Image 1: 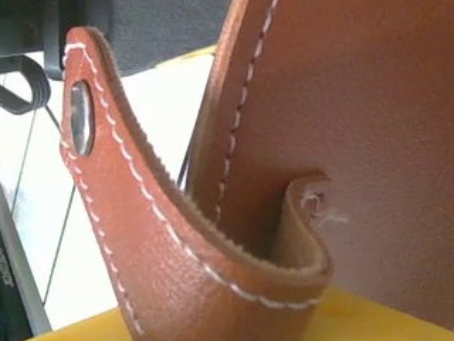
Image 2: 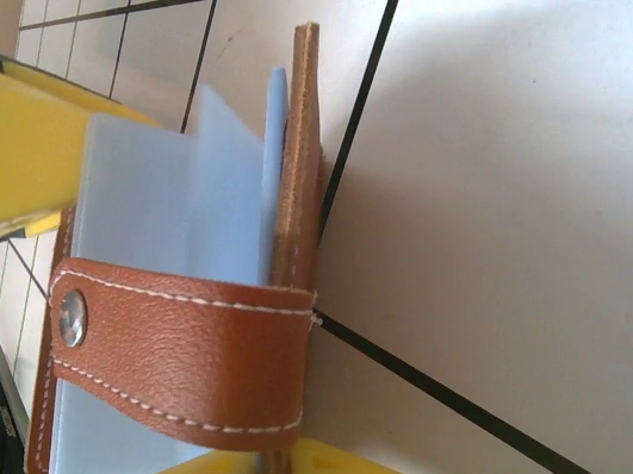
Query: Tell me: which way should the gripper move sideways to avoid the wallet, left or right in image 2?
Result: Right.
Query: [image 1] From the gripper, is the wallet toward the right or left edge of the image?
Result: Right.
